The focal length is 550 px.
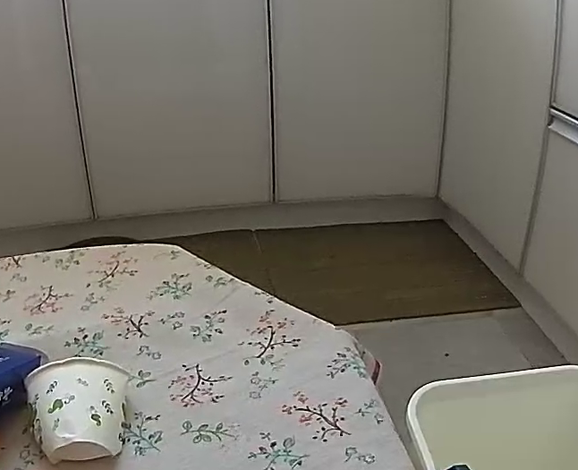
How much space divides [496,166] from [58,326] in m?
0.855

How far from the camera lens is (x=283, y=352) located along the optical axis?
0.492m

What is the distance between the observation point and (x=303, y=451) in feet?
1.257

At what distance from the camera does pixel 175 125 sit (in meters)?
1.115

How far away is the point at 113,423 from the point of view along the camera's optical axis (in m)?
0.375

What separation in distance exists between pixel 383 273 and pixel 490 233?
0.240 meters

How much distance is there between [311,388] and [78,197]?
0.864m

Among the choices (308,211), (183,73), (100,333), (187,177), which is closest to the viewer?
(100,333)

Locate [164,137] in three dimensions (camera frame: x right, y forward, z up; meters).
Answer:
(-0.254, 1.123, 0.207)

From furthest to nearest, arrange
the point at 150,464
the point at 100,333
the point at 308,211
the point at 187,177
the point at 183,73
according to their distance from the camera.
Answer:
1. the point at 308,211
2. the point at 187,177
3. the point at 183,73
4. the point at 100,333
5. the point at 150,464

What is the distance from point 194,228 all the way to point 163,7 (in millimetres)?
503

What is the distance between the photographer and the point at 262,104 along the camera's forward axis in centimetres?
113.3

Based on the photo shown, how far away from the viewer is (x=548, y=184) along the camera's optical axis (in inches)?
34.02

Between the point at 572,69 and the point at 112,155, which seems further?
the point at 112,155

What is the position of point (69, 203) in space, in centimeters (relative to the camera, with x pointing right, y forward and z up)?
(-47.4, 114.0, 7.8)

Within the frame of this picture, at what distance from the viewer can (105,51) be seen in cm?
101.6

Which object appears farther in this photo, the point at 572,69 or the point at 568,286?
the point at 568,286

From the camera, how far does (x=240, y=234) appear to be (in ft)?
4.180

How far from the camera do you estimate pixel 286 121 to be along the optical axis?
1.159m

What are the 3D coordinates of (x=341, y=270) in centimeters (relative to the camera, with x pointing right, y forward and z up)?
(10.8, 114.1, -7.2)

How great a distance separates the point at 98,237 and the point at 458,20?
0.936m

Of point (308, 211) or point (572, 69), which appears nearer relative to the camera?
point (572, 69)

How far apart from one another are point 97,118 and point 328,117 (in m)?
0.482
